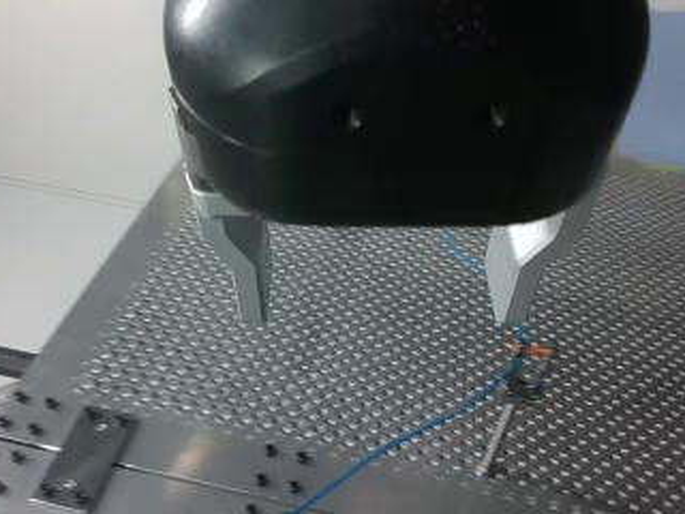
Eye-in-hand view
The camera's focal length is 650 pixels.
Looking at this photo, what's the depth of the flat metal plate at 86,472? From the viewpoint of this photo, the flat metal plate at 86,472 is 553 millimetres away.
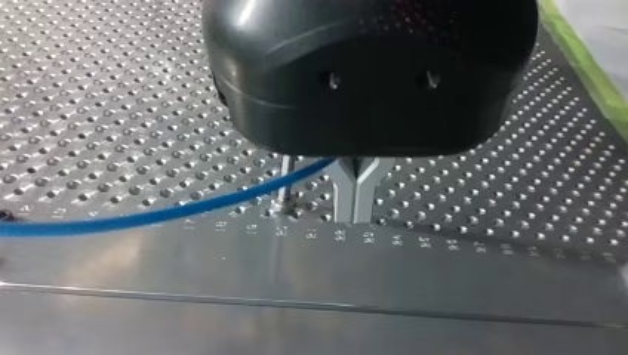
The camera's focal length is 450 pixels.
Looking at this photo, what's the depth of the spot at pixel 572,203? From the viewpoint of this photo, the spot at pixel 572,203 is 364 millimetres away.
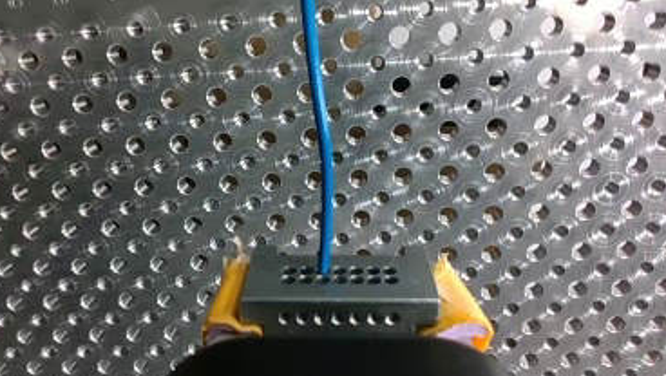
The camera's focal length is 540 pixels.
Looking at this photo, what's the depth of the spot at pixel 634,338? From the viewpoint of this photo, the spot at pixel 634,338 is 266 millimetres away.
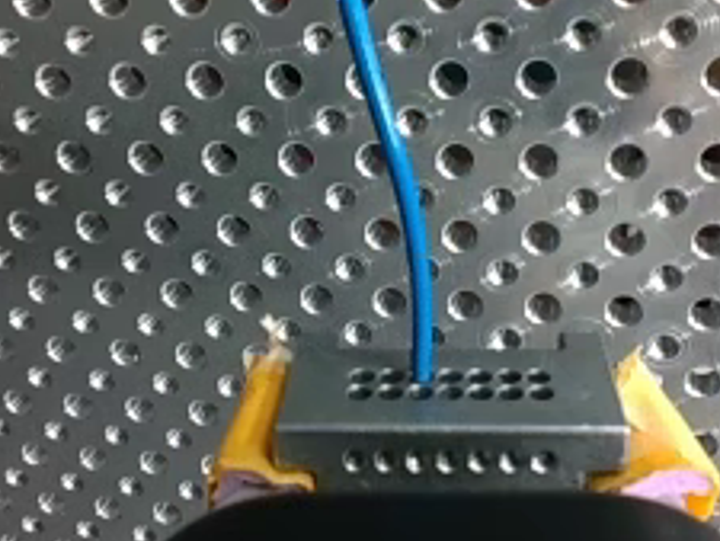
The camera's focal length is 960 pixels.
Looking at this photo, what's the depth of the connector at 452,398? From the viewpoint of this photo, the connector at 452,398 is 125 millimetres away.
